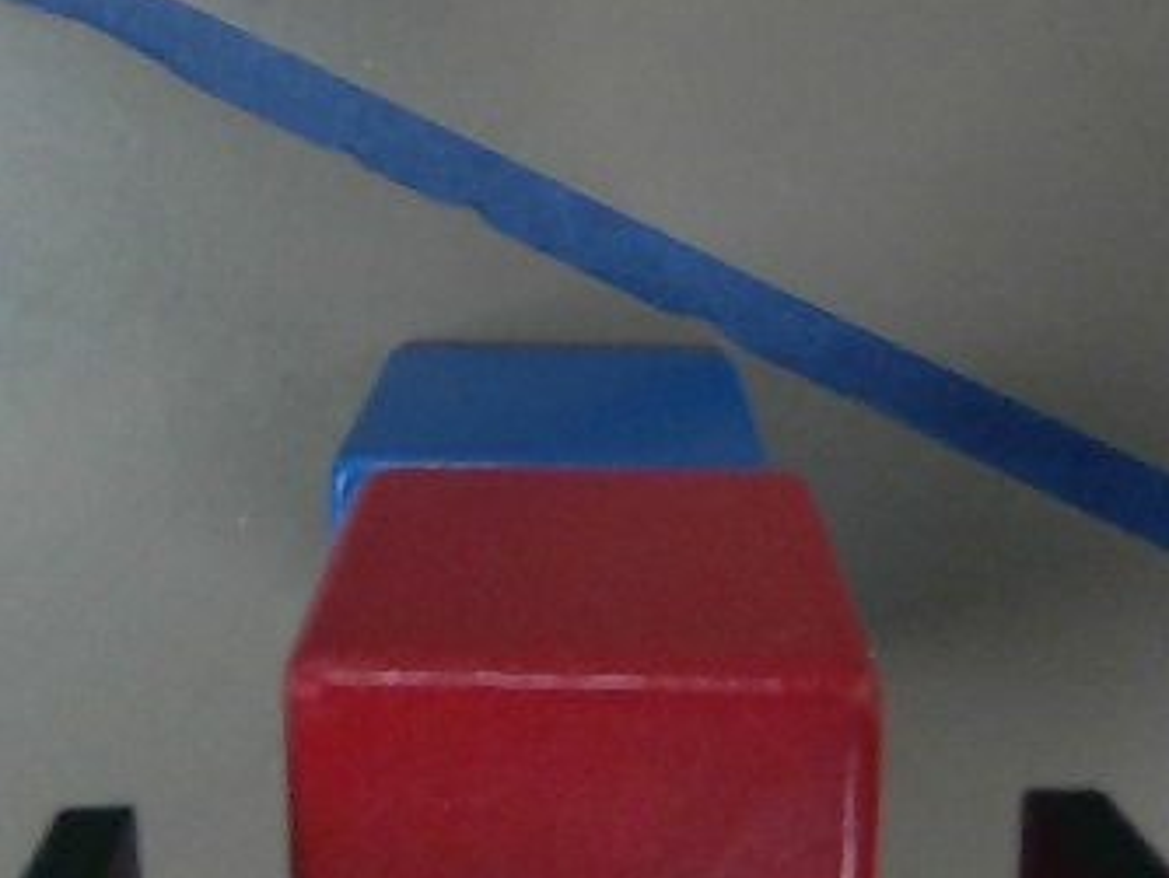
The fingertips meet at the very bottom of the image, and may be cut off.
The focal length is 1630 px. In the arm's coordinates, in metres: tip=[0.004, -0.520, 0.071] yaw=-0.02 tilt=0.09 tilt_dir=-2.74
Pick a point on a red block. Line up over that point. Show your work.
Red block: at (589, 704)
Where the gripper would land: (571, 851)
Offset right in the picture ≈ 0.002 m
Offset up in the picture ≈ 0.026 m
Picture right, in the arm's axes = (cos(yaw), sin(yaw)) = (cos(-0.02), sin(-0.02)) = (1.000, -0.020)
Picture up, in the arm's axes = (-sin(yaw), cos(yaw)) = (0.020, 1.000)
Move = offset right × picture right + offset up × picture up = 0.002 × (1.000, -0.020) + 0.026 × (0.020, 1.000) = (0.003, 0.026) m
New position = tip + move = (0.004, -0.520) + (0.003, 0.026) = (0.007, -0.494) m
Distance to move = √(0.003² + 0.026²) = 0.026 m
Lined up already (within 0.02 m)? 0.026 ≥ 0.02, so no
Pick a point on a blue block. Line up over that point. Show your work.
Blue block: at (456, 404)
Where the gripper would land: (571, 851)
Offset right in the picture ≈ -0.014 m
Offset up in the picture ≈ 0.035 m
Picture right, in the arm's axes = (cos(yaw), sin(yaw)) = (cos(-0.02), sin(-0.02)) = (1.000, -0.020)
Picture up, in the arm's axes = (-sin(yaw), cos(yaw)) = (0.020, 1.000)
Move = offset right × picture right + offset up × picture up = -0.014 × (1.000, -0.020) + 0.035 × (0.020, 1.000) = (-0.013, 0.035) m
New position = tip + move = (0.004, -0.520) + (-0.013, 0.035) = (-0.009, -0.485) m
Distance to move = √((-0.013)² + 0.035²) = 0.037 m
Lined up already (within 0.02 m)? 0.037 ≥ 0.02, so no
